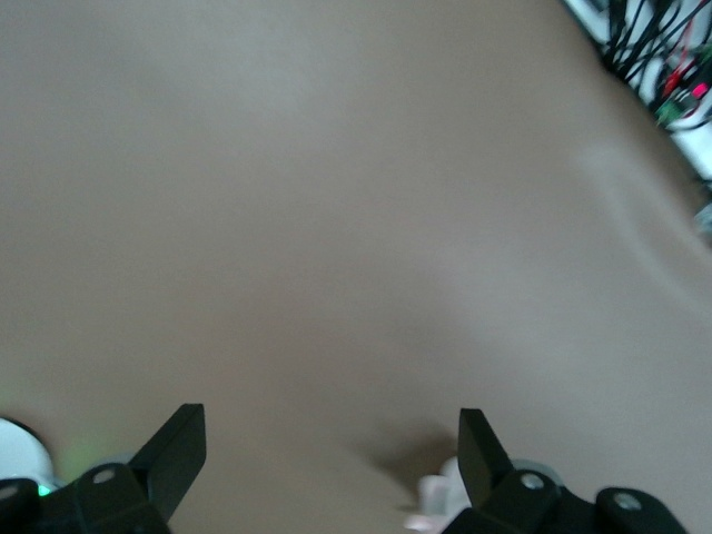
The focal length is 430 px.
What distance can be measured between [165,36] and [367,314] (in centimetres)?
44.3

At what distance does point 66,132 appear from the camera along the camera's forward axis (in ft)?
1.805

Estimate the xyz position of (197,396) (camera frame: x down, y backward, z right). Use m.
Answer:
(0.184, -0.633, -0.238)

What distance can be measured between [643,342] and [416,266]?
0.366 meters

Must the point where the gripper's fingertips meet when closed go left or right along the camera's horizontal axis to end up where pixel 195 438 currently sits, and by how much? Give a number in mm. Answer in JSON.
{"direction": "left", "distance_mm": 44}

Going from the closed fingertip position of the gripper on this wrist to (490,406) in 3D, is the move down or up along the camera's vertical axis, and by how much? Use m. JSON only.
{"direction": "down", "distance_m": 0.143}

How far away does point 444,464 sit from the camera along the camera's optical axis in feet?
2.202

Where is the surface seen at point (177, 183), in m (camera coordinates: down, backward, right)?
(-0.117, -0.569, -0.240)

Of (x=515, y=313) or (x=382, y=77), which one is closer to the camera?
(x=382, y=77)

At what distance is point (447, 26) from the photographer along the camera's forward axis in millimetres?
540

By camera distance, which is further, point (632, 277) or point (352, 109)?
point (632, 277)

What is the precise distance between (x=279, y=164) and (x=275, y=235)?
95mm

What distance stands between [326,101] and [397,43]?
115 millimetres

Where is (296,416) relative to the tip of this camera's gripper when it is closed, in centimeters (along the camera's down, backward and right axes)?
(15.5, -48.1, -8.3)

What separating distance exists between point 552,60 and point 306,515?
75.1 cm

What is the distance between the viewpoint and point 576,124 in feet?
1.872

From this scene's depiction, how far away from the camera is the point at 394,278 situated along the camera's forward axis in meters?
0.607

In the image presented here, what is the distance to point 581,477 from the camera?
2.253ft

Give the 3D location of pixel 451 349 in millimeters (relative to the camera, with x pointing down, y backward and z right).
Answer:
(115, -632, 135)

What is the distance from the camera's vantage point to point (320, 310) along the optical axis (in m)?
0.613

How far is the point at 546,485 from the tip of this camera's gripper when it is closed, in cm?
8.4

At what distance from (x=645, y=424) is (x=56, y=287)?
2.953 ft

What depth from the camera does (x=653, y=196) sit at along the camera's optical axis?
58.8 cm

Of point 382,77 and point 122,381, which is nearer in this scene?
point 382,77

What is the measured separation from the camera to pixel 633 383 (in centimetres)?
65.5
